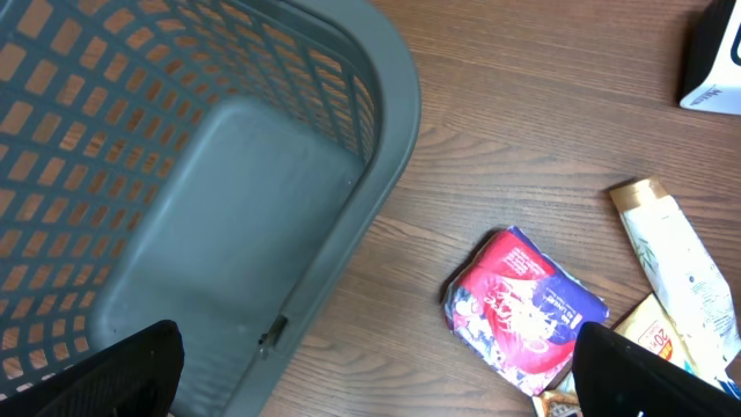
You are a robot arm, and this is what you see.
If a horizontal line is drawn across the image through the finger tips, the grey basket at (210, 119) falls above it.
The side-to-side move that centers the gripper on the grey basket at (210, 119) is 198 millimeters to the left.
